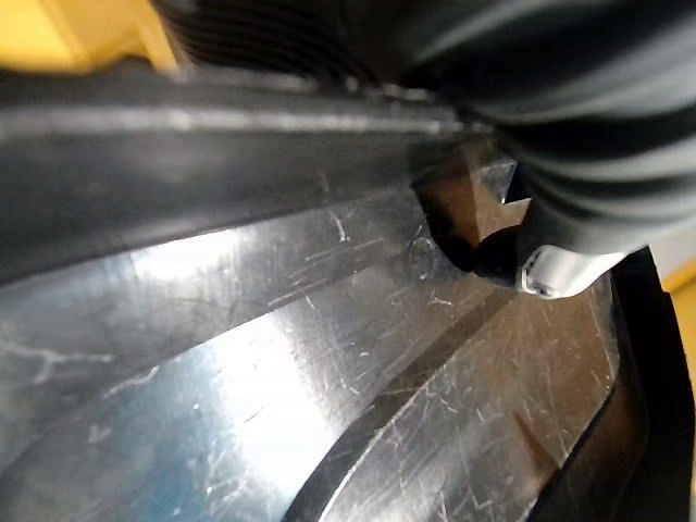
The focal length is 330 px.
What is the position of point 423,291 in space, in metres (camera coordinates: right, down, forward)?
(0.019, 0.006, 0.095)

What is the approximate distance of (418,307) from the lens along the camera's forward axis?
9.3 centimetres

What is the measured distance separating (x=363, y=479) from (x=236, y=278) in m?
0.056

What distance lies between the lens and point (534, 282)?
8.2cm

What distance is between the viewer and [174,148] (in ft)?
0.115

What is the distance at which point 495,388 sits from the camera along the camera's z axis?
109mm

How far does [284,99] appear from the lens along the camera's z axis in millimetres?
37

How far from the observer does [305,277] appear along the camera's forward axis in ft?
0.242

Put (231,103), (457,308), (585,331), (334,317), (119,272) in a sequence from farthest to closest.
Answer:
(585,331) → (457,308) → (334,317) → (119,272) → (231,103)

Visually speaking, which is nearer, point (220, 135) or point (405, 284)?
point (220, 135)

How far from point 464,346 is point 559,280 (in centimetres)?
3.6

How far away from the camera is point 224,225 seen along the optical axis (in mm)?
66

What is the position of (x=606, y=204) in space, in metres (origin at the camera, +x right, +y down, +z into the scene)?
(0.041, -0.011, 0.055)

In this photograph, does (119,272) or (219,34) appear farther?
(219,34)

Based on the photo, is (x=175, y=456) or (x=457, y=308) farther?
(x=457, y=308)

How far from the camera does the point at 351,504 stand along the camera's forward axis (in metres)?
0.076

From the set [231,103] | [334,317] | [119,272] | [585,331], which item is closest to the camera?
[231,103]

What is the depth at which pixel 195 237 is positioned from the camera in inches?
2.46

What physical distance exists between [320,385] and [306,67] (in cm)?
6.7

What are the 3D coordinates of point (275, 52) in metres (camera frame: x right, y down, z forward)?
(-0.017, -0.046, 0.069)

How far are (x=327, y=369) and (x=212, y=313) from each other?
0.092 feet

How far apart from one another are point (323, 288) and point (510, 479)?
0.086 meters

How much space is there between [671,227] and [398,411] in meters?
0.068
